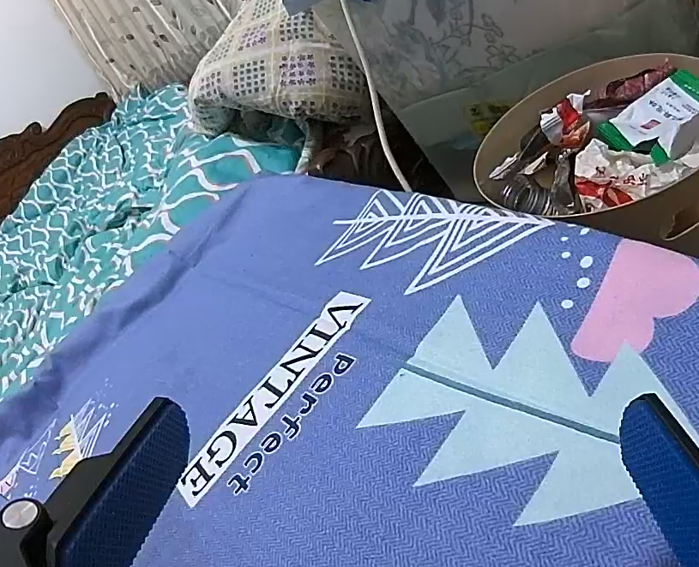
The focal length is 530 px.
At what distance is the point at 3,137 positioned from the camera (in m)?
2.000

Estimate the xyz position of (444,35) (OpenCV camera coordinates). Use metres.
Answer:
(0.100, -0.271, 0.524)

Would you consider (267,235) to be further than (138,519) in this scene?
Yes

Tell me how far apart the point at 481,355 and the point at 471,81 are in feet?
1.373

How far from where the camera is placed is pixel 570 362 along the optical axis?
210mm

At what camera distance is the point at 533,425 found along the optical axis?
0.658ft

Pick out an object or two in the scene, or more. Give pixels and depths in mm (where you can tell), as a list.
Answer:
- white cable (374, 100)
- round beige bin (688, 217): 279 mm

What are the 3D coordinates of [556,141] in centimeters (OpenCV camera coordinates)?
(14.0, -9.7, 33.1)

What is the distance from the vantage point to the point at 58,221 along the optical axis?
1.791m

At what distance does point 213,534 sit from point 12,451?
49.3 centimetres

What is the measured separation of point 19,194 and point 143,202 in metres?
1.364

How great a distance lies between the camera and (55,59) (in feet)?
7.075

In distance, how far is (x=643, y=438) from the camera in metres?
0.095

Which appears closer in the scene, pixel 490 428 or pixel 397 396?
pixel 490 428

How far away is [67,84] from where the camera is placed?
7.263 ft

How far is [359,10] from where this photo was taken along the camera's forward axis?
549 millimetres

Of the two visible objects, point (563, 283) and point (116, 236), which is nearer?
point (563, 283)

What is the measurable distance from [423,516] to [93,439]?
367mm
